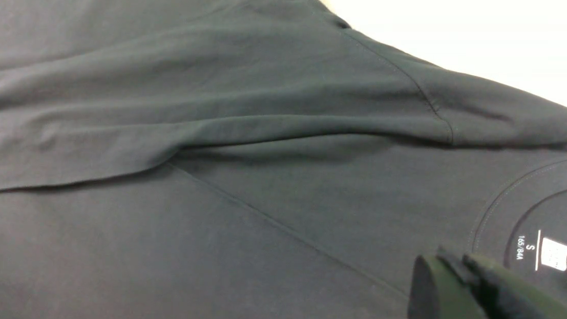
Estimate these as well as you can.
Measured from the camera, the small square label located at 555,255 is 12.9in away.
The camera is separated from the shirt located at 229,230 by 13.9in.
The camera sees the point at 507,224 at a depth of 13.4in.
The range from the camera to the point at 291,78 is 16.3in.
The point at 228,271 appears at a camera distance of 13.3in.
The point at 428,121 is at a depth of 15.0in.
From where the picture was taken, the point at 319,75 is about 16.3in away.
